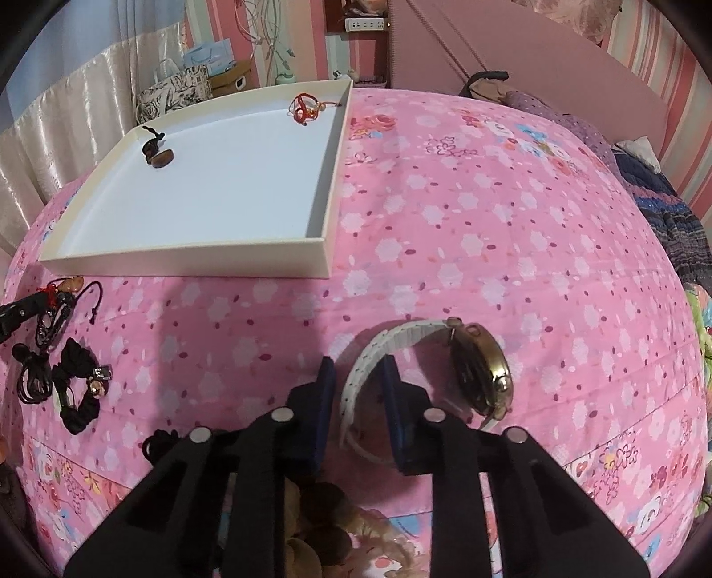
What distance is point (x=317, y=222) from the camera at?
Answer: About 6.7 in
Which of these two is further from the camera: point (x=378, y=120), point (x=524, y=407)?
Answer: Point (x=378, y=120)
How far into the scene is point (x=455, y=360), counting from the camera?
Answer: About 4.7 in
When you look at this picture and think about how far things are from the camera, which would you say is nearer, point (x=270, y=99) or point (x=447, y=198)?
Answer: Point (x=447, y=198)
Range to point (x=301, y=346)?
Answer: About 5.3 in
